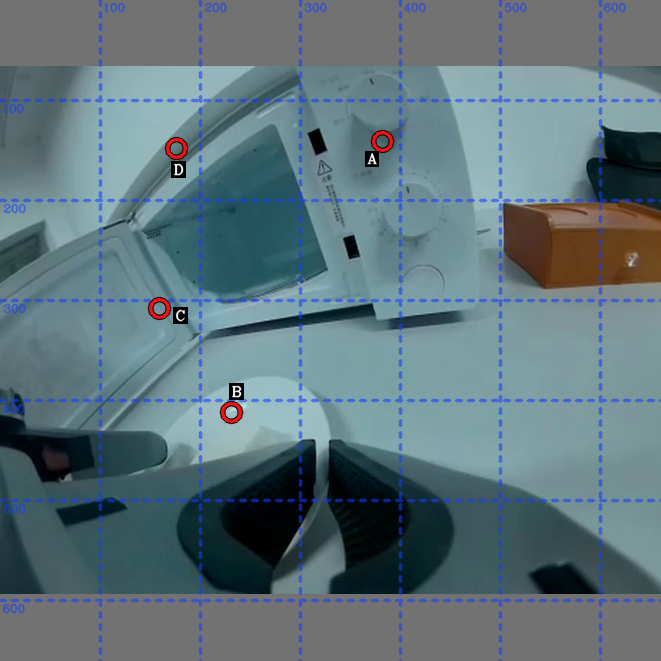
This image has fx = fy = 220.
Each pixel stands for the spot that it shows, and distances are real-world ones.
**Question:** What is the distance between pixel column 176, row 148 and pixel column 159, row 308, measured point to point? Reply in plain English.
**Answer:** Measured point to point, pixel column 176, row 148 and pixel column 159, row 308 are 24.5 cm apart.

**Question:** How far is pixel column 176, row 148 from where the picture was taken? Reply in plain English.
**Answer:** The image puts pixel column 176, row 148 at a depth of 17.6 cm.

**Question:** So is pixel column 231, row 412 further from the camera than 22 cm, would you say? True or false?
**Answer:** false

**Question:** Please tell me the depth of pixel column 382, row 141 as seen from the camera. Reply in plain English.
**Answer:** The camera depth at pixel column 382, row 141 is 12.2 cm.

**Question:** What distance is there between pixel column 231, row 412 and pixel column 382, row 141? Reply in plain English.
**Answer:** Measured point to point, pixel column 231, row 412 and pixel column 382, row 141 are 23.7 cm apart.

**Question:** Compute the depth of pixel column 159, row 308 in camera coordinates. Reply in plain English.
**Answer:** The distance from the camera to pixel column 159, row 308 is 30.5 cm.

